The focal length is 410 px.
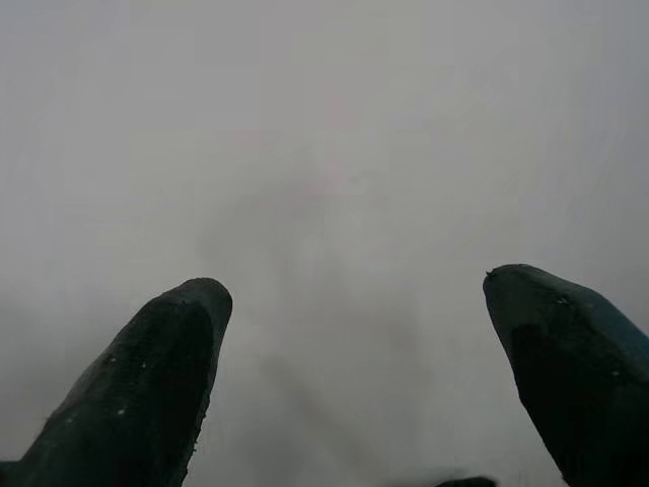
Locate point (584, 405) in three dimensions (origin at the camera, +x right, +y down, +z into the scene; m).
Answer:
(0.041, 0.026, 0.065)

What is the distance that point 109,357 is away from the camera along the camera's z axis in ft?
0.22

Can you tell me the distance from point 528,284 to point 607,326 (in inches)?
0.67

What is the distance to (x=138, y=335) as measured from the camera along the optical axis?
0.231 ft

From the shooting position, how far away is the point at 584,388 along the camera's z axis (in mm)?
65

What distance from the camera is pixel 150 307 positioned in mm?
78

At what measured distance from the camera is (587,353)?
6.5cm

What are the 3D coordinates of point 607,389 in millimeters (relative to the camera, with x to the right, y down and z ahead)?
(42, 22, 61)

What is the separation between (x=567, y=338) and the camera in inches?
2.73

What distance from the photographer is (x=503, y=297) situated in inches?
3.57

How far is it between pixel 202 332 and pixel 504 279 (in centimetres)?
6.5

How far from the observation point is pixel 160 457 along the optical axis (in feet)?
0.21

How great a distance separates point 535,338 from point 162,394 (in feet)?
0.22

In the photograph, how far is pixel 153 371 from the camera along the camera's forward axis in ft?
0.21

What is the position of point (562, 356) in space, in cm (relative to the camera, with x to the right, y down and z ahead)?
(4.0, 1.9, 7.0)
